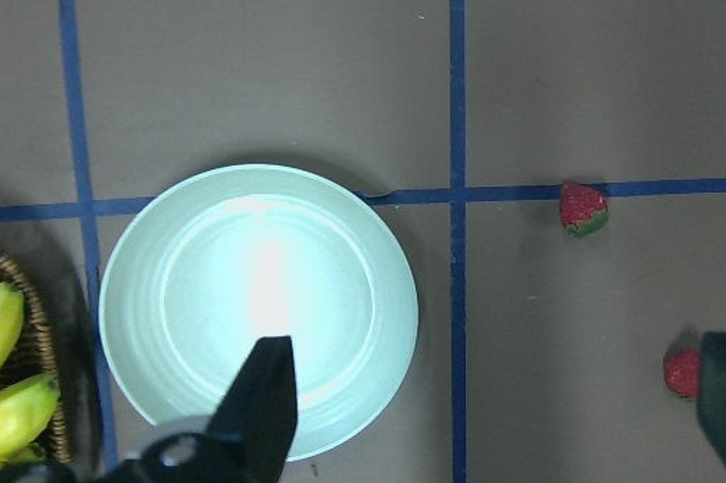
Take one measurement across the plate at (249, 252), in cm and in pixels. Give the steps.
Physical span ~ 19.6 cm
Edge pixels: (108, 265), (414, 345)
Span in the image = sqrt((414 - 108)**2 + (345 - 265)**2) = 316 px
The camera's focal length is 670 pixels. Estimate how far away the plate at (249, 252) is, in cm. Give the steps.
Depth = focal length * physical span / span in the image = 670 * 19.6 / 316 = 41.6 cm
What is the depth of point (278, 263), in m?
0.439
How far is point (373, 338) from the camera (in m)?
0.447
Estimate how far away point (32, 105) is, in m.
0.416
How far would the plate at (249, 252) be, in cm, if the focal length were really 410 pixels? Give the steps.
Depth = focal length * physical span / span in the image = 410 * 19.6 / 316 = 25.4 cm
